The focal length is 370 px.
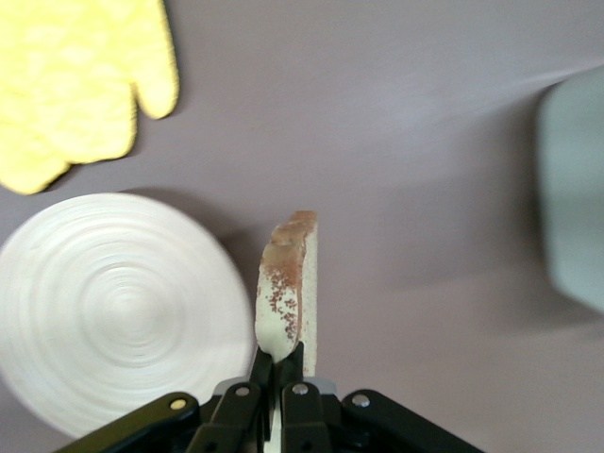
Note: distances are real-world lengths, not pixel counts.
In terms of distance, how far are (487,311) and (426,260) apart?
0.100 metres

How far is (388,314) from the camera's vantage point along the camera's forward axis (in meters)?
0.443

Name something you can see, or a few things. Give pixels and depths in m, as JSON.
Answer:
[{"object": "toast", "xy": [289, 289], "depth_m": 0.145}, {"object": "round beige wooden plate", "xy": [114, 310], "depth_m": 0.433}]

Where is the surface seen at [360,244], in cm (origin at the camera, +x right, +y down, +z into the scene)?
(6.6, 2.0, 43.0)

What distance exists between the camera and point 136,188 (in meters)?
0.425

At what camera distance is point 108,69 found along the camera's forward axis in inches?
15.23

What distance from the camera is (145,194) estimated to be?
1.397 feet

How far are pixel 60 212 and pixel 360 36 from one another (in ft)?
1.228

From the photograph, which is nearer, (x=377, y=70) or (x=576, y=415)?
(x=377, y=70)

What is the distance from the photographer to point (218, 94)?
0.407 metres

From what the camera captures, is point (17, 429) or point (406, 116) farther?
point (17, 429)

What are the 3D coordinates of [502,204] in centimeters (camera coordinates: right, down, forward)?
(22.8, -2.7, 41.7)

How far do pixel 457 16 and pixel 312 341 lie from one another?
38.0 cm

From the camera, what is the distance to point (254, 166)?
41.8cm

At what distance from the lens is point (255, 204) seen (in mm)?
425

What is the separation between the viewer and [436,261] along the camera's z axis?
16.96 inches

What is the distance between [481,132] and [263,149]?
0.245m
